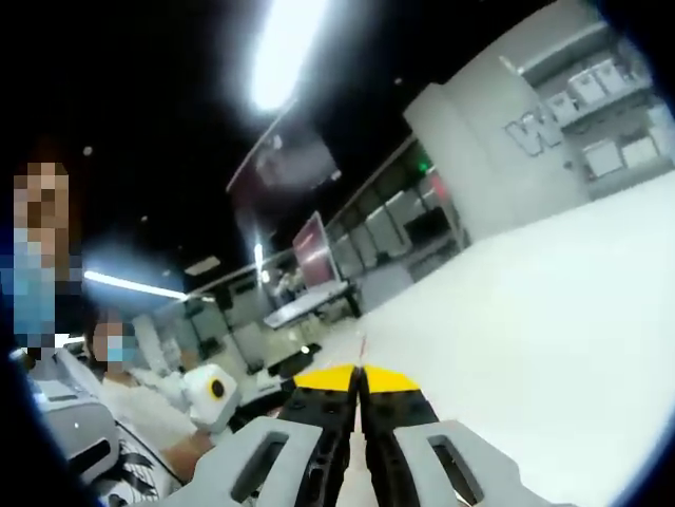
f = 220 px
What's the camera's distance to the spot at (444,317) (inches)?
~17 in
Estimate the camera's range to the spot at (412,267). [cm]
~233 cm
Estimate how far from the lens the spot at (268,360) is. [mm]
~3374 mm
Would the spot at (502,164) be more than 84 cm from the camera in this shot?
yes
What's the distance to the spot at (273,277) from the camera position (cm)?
~469 cm
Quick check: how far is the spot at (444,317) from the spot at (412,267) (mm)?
~1941 mm
